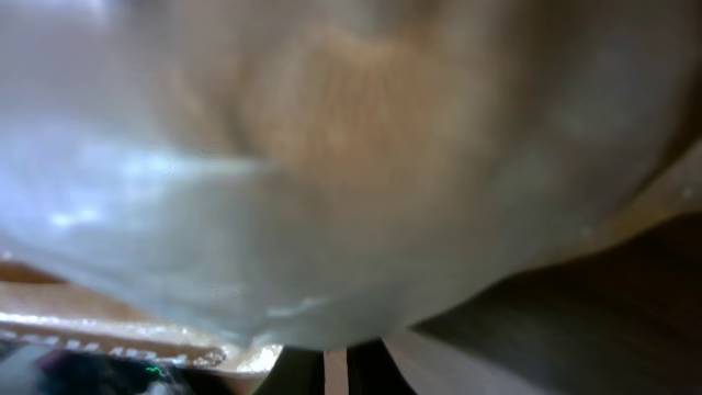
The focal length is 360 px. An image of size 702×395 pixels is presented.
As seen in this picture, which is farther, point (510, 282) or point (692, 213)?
point (510, 282)

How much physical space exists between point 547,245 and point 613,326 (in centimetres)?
1.6

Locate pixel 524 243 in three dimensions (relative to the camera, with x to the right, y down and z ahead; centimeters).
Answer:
(3.1, 0.8, 6.1)

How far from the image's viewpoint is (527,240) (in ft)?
0.199

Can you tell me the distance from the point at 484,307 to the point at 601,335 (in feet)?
0.067

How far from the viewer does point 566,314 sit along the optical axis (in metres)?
0.061

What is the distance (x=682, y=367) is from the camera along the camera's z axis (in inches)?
2.04

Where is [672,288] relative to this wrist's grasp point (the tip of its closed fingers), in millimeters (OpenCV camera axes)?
(45, -22, -47)

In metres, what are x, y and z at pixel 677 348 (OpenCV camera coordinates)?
(0.048, 0.022, 0.051)

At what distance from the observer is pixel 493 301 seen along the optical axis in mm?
71

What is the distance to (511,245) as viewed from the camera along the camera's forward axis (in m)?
0.062

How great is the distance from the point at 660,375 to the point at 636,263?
20 mm

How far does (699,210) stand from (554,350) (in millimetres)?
35

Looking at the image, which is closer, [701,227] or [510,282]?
[701,227]

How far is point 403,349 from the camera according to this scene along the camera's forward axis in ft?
0.330

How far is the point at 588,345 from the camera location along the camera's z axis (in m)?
0.060

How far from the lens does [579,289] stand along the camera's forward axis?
0.189 feet

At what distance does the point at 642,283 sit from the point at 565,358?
0.073 feet

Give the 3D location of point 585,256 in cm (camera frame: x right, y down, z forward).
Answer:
(3.7, 0.9, 5.6)

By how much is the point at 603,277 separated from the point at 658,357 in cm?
1.4

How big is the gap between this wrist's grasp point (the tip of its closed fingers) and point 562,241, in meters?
0.058

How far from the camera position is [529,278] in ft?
0.208
